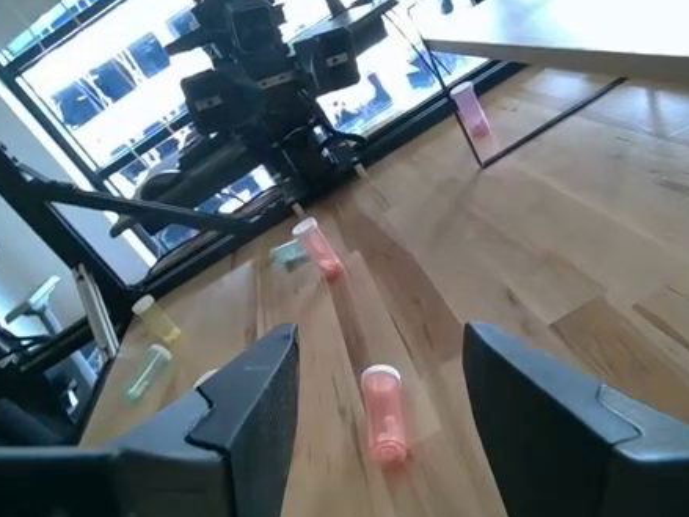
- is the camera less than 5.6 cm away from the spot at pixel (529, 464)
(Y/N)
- N
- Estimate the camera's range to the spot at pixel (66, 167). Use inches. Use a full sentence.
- From where the picture was taken, the spot at pixel (66, 167) is about 118.2 in away.
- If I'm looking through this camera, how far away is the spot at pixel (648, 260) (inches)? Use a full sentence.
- The estimated depth of the spot at pixel (648, 260) from the camera is 12.9 in.
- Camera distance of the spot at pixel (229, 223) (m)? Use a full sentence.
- The range from the camera to the spot at pixel (229, 223) is 0.752 m.
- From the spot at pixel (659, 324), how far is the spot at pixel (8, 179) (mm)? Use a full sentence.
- The direct distance between the spot at pixel (659, 324) and the spot at pixel (8, 179) works out to 747 mm.
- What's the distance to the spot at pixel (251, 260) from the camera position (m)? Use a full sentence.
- Seen from the camera, the spot at pixel (251, 260) lies at a depth of 0.697 m.
